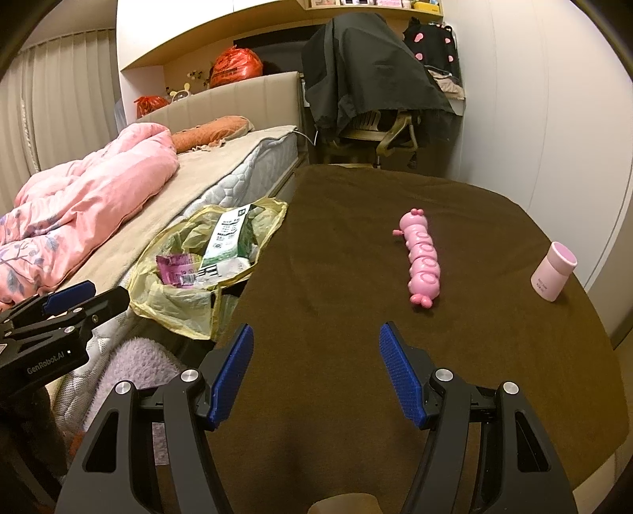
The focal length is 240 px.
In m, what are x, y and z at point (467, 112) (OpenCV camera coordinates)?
(0.846, -0.862, 0.980)

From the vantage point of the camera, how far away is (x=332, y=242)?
0.303 m

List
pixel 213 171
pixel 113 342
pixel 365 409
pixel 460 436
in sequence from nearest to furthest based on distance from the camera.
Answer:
1. pixel 460 436
2. pixel 365 409
3. pixel 113 342
4. pixel 213 171

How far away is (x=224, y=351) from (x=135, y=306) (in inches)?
10.12

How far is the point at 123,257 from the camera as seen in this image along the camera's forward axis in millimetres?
320

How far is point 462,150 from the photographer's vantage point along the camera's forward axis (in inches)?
45.18

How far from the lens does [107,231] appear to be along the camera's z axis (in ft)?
1.203

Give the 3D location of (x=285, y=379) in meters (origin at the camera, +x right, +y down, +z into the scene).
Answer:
(-0.023, 0.087, 0.172)

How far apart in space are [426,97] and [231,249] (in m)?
1.028

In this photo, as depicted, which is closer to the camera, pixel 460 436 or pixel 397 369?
pixel 460 436

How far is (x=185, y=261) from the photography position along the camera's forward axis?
1.198ft

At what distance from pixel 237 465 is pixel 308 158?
1505 millimetres

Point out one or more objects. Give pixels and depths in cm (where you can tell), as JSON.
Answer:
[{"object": "small pink cup", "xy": [553, 271]}, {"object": "pink caterpillar toy", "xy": [421, 261], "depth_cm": 23.8}]

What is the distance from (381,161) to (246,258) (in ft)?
4.373

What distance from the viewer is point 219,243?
32.4 centimetres

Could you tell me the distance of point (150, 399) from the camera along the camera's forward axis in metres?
0.062

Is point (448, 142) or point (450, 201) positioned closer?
point (450, 201)

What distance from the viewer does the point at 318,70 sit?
879mm
